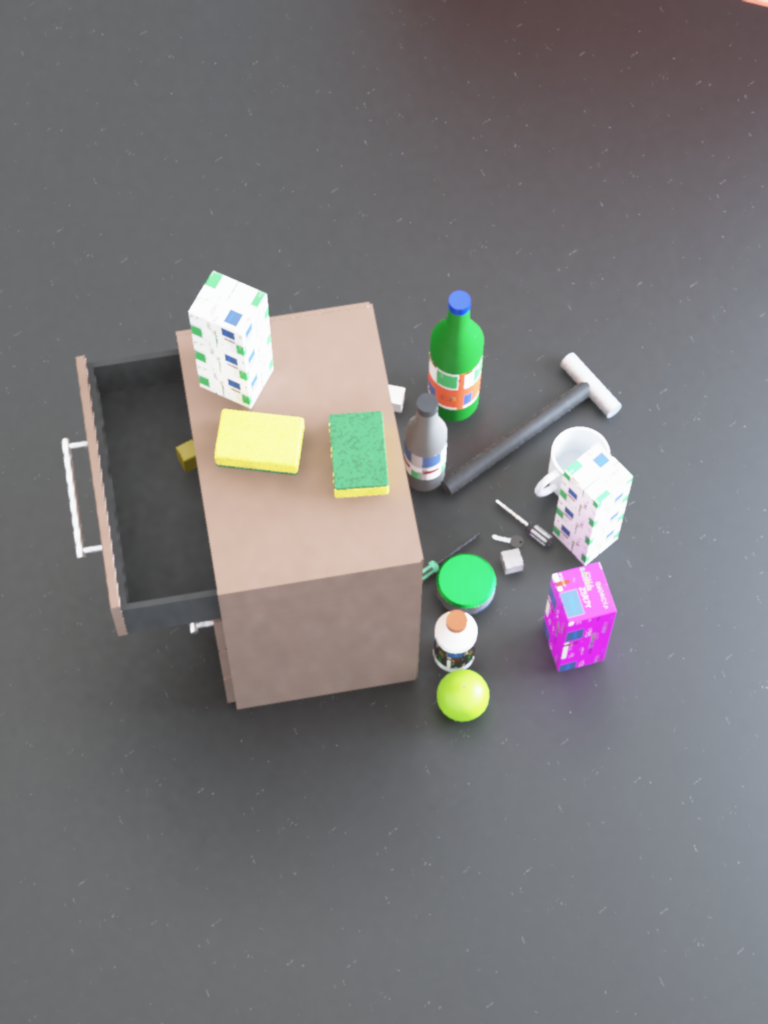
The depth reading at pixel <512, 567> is 11 ft.
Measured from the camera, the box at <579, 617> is 10 ft away.
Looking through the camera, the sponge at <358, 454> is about 9 ft away.
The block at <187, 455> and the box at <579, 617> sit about 2 ft from each other.
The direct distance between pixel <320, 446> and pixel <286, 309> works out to 2 ft.
